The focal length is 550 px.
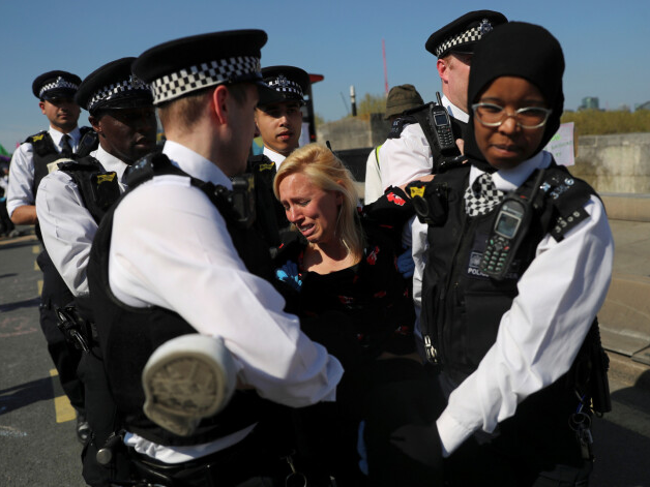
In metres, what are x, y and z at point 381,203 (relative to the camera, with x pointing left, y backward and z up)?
(-0.25, -2.46, 0.18)

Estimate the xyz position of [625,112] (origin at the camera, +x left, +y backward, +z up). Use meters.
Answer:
(-7.83, -14.33, 3.42)

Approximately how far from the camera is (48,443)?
3.96 meters

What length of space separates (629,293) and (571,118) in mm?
11760

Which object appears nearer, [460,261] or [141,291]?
[141,291]

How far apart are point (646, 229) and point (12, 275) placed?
10.4 meters

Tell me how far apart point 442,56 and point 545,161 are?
4.20 feet

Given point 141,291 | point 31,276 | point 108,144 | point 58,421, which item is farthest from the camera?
point 31,276

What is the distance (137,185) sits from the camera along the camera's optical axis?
1442 millimetres

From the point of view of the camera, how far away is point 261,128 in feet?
12.1

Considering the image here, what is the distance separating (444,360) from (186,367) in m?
1.04

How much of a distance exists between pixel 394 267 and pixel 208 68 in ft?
4.12

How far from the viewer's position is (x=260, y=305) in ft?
3.94

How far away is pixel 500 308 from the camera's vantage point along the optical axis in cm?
164

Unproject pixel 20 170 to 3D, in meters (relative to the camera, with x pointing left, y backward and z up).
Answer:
(2.41, -4.31, 0.58)

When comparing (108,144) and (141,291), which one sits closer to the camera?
(141,291)

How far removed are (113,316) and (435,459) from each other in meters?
0.93

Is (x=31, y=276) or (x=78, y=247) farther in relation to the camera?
(x=31, y=276)

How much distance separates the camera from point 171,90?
1.45 metres

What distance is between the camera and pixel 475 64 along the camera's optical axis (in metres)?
1.63

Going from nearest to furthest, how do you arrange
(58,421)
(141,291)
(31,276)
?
1. (141,291)
2. (58,421)
3. (31,276)

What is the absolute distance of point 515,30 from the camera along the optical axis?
1552 millimetres

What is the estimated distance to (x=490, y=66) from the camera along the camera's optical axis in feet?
5.06
